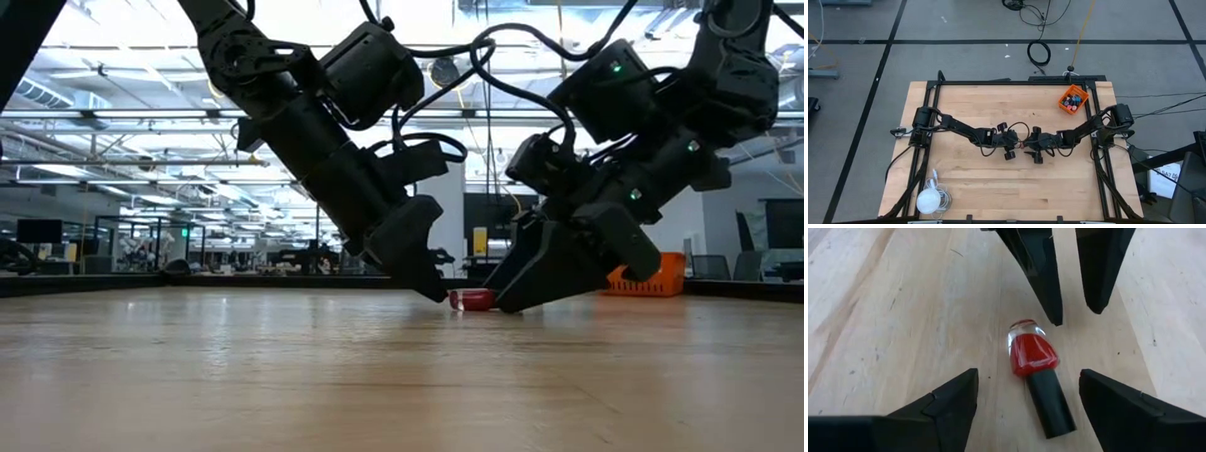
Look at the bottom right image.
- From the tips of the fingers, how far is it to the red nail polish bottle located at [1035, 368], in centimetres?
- 0.8 centimetres
